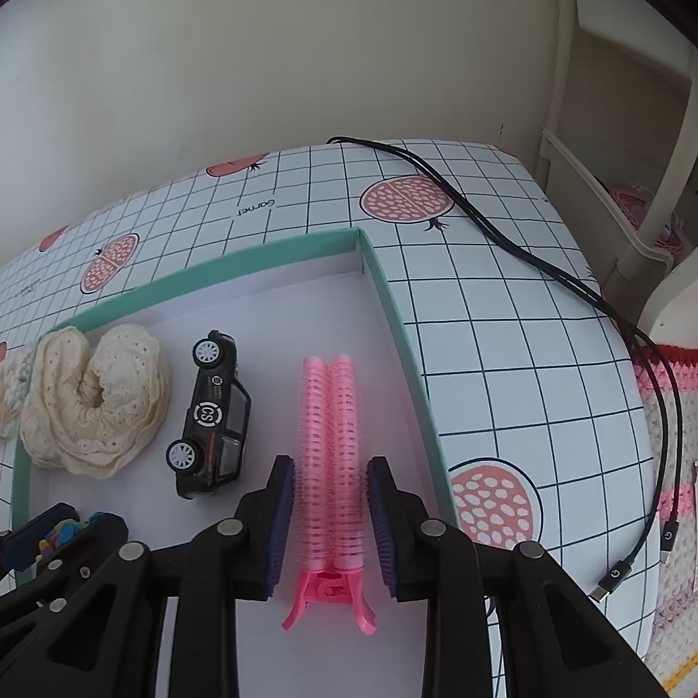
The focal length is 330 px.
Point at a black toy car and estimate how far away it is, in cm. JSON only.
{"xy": [205, 459], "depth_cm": 11.2}
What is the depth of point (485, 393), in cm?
14.0
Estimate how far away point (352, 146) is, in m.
0.250
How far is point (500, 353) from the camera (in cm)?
14.7
